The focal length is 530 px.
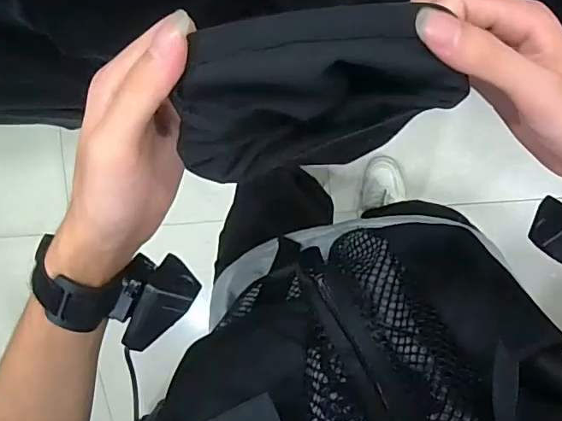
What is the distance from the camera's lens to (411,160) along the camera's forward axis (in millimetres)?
1298

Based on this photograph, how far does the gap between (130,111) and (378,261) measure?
0.21m

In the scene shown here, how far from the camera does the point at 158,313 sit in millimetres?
304

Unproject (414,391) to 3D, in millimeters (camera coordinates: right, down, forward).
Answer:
(73, 100, 270)

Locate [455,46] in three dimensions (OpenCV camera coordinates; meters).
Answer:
(0.071, -0.069, 0.202)

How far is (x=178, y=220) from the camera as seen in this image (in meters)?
1.39

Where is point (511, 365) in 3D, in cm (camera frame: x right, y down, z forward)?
(12.8, 8.7, 26.5)

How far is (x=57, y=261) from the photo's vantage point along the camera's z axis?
271 mm

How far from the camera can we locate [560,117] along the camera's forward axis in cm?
21.5

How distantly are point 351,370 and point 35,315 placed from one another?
19.1 centimetres

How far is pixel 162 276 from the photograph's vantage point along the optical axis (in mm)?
302

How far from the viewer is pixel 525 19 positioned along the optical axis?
0.22 meters

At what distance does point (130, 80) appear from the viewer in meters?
0.21

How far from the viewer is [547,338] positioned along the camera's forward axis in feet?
1.03
